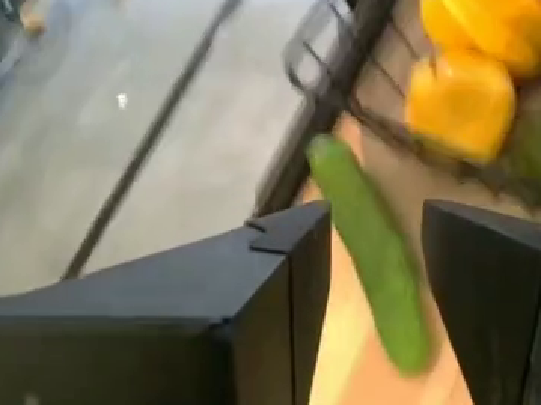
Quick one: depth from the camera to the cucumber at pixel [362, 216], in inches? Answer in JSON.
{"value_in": 12.7}

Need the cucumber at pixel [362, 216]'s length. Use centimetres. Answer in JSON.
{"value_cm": 16.6}

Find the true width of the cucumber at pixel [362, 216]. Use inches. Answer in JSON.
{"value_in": 1.4}

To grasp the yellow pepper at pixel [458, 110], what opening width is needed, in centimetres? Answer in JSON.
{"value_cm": 6.7}

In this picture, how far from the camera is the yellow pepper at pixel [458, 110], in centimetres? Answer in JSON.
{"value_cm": 28.9}

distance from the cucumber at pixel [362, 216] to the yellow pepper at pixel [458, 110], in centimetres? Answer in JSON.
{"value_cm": 9.3}

